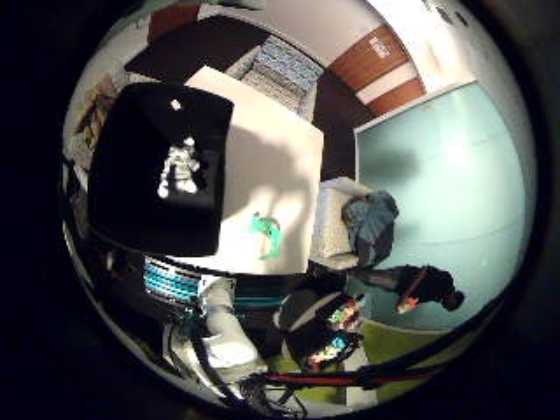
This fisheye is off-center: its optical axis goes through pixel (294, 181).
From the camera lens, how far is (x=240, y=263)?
0.402 meters

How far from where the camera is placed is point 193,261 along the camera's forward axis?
12.33 inches

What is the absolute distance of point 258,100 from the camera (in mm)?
584

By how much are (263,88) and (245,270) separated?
1.342 meters

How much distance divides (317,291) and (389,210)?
1353 millimetres

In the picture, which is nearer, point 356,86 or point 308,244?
point 308,244

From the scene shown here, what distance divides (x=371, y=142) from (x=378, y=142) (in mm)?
160

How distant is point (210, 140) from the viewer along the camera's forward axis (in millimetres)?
364

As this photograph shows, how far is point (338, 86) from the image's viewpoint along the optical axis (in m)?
3.057

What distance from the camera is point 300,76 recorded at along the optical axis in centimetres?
108.9

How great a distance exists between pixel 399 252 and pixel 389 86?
4288 millimetres

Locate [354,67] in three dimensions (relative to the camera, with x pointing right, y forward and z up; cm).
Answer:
(161.6, 272.1, 312.7)

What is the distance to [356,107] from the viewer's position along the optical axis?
10.884ft

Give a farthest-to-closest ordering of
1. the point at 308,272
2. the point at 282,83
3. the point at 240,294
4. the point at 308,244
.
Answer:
the point at 308,272 > the point at 282,83 > the point at 308,244 > the point at 240,294

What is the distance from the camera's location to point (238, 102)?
1.720 feet

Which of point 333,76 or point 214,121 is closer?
point 214,121

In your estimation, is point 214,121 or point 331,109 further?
point 331,109

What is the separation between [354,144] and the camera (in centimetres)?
266.1

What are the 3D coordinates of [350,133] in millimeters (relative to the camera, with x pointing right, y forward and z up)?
(1205, 2684, 1011)

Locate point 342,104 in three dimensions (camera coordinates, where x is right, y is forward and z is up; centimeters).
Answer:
(112.0, 283.6, 184.7)

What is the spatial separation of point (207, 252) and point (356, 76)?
15.094 ft

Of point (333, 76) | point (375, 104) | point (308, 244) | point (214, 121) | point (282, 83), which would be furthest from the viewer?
point (375, 104)

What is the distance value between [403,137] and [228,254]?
259.1 centimetres
